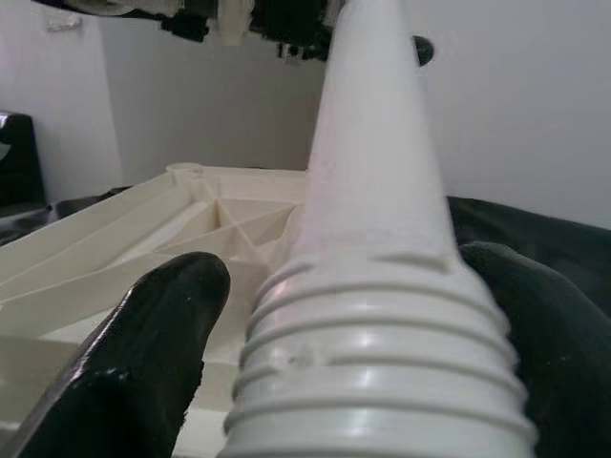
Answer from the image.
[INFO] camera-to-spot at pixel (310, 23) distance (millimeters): 184
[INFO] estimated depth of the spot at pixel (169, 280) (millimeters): 75
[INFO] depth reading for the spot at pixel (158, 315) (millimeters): 67
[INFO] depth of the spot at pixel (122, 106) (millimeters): 893
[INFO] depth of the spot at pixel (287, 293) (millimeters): 70
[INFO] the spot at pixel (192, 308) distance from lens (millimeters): 74
